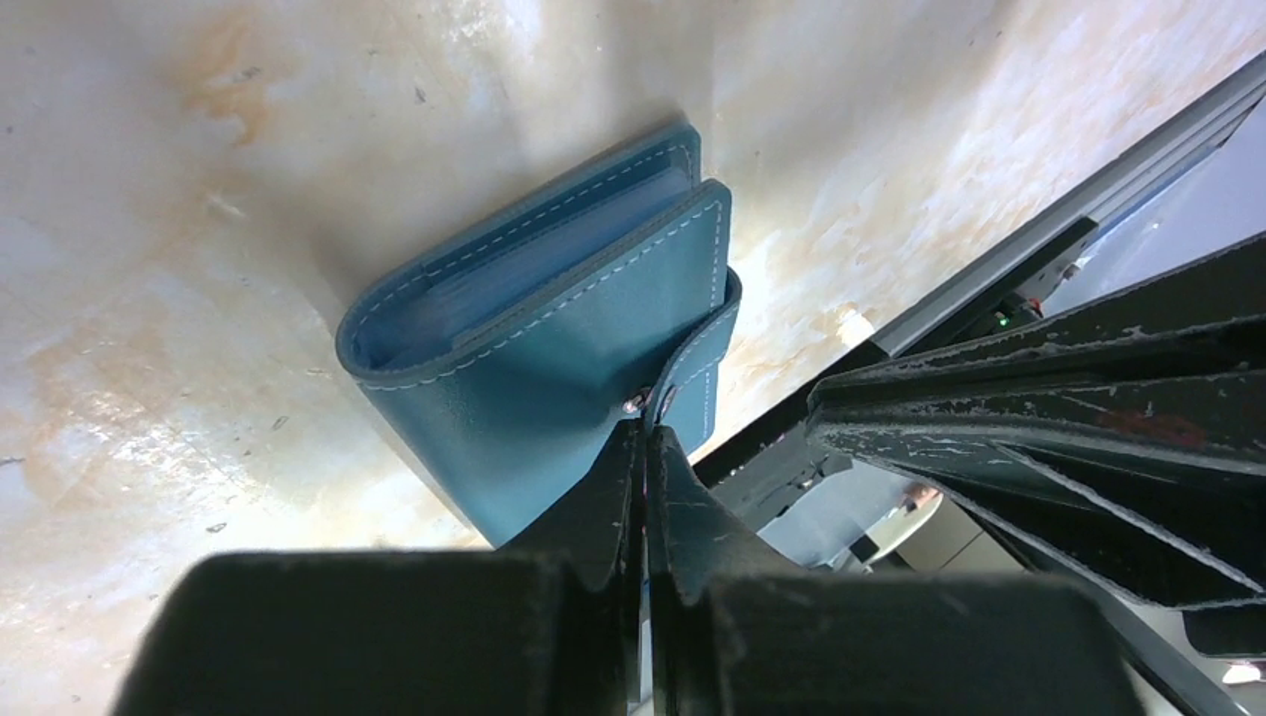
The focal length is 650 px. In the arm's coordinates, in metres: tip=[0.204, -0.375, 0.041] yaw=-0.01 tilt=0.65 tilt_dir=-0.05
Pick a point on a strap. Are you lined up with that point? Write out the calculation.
Strap: pixel (691, 373)
Where the gripper would land if it went straight down: (577, 367)
Gap right in the picture ≈ 0.017 m
Gap up in the picture ≈ 0.008 m
Picture right, in the arm's axes = (cos(yaw), sin(yaw)) = (cos(-0.01), sin(-0.01)) = (1.000, -0.010)
Picture up, in the arm's axes = (-sin(yaw), cos(yaw)) = (0.010, 1.000)
Move = gap right × picture right + gap up × picture up = 0.017 × (1.000, -0.010) + 0.008 × (0.010, 1.000) = (0.017, 0.008) m
Target = tip + move = (0.204, -0.375) + (0.017, 0.008) = (0.221, -0.367) m
Length of the move = √(0.017² + 0.008²) = 0.019 m
Lined up (within 0.02 m)? 0.019 < 0.02, so yes
